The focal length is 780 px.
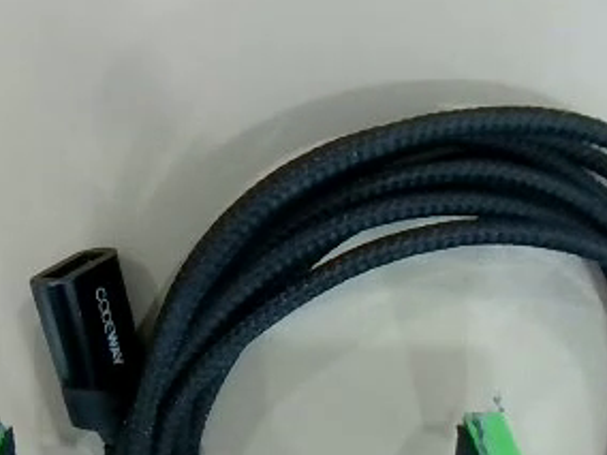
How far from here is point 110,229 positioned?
0.462 feet

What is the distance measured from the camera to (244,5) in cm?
13.4

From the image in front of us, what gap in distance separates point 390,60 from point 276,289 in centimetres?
4.6

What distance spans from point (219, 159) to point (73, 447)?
67 mm

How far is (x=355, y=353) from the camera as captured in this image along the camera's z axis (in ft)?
0.492

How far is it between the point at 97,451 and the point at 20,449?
0.055ft

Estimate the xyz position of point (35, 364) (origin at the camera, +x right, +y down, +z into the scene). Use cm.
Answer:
(-5.3, 2.7, 14.5)

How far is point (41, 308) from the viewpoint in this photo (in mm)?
127

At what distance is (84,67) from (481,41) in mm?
72

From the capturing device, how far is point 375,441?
6.09 inches

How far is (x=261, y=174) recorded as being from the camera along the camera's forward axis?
14.1 centimetres

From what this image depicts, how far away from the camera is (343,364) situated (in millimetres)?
150

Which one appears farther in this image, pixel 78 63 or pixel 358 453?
pixel 358 453

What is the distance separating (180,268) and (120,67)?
39 millimetres

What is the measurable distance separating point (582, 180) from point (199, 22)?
75 millimetres

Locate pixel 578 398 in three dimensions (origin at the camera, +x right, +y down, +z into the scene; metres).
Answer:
(0.059, 0.035, 0.157)

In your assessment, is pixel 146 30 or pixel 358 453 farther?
pixel 358 453

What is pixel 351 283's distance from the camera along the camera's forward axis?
0.147m

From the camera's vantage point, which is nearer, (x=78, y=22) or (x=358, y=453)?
(x=78, y=22)

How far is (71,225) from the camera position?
0.460 ft

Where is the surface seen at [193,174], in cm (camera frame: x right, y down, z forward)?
(-2.0, -1.0, 14.0)
